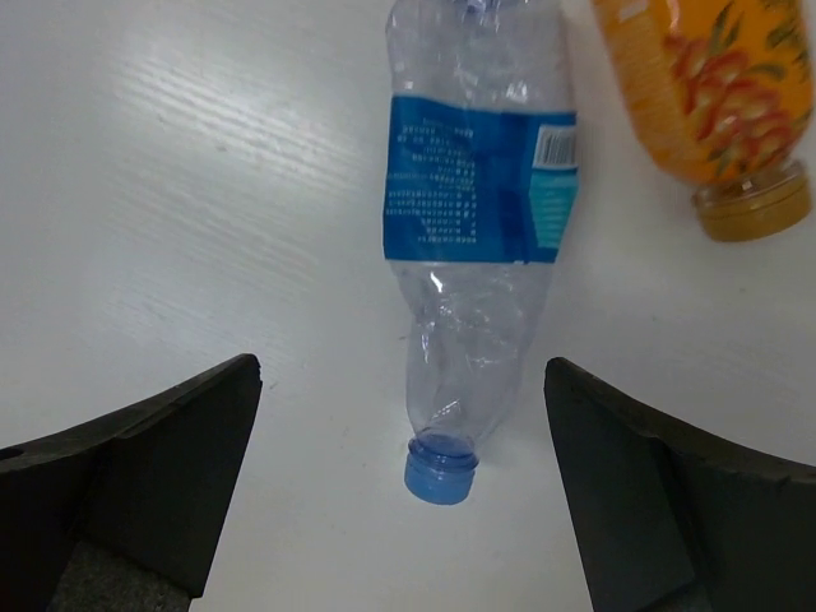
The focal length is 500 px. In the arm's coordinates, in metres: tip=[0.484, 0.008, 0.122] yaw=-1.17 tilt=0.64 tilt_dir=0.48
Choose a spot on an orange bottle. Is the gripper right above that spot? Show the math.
Orange bottle: pixel (715, 82)
Spot straight below the gripper: (423, 290)
Offset right in the image ≈ 0.104 m
Offset up in the image ≈ 0.086 m
Image right, in the arm's axes = (cos(yaw), sin(yaw)) = (cos(-1.17), sin(-1.17)) = (0.390, -0.921)
Image up, in the arm's axes = (-sin(yaw), cos(yaw)) = (0.921, 0.390)
Move = offset right × image right + offset up × image up = 0.104 × (0.390, -0.921) + 0.086 × (0.921, 0.390) = (0.120, -0.062) m
Goal = tip + move = (0.484, 0.008) + (0.120, -0.062) = (0.604, -0.054) m
Length of the move = √(0.120² + (-0.062)²) = 0.135 m
Lined up (within 0.02 m)? 0.135 ≥ 0.02, so no
